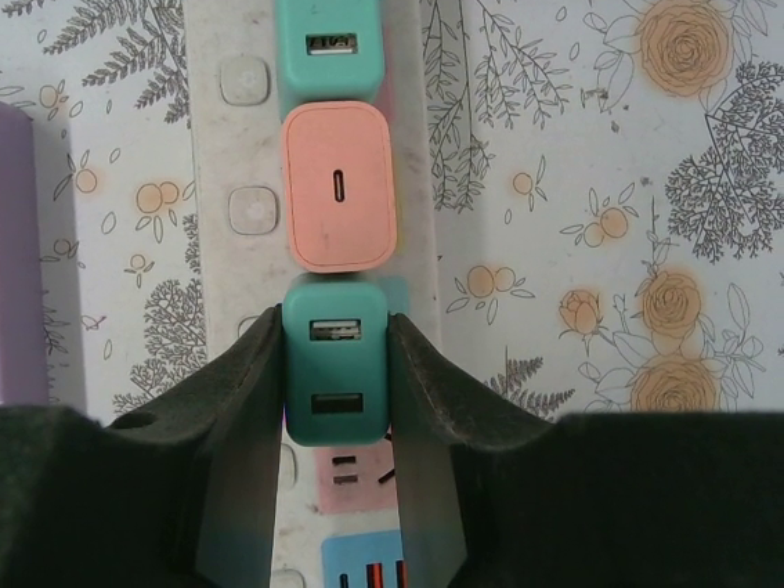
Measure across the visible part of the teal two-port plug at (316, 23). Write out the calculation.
Real span ≈ 2.5 cm
Edges: (275, 25), (380, 22)
Apparent span = √((380 − 275)² + (25 − 22)²) = 105 px
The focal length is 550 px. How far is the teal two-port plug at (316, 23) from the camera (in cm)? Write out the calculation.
Distance from the camera = focal length × real span ÷ apparent span = 550 × 2.5 ÷ 105 = 13.1 cm
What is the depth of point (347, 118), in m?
0.131
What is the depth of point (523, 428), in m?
0.072
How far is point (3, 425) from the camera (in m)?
0.034
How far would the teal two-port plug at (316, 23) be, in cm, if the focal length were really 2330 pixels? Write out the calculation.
Distance from the camera = focal length × real span ÷ apparent span = 2330 × 2.5 ÷ 105 = 55.5 cm
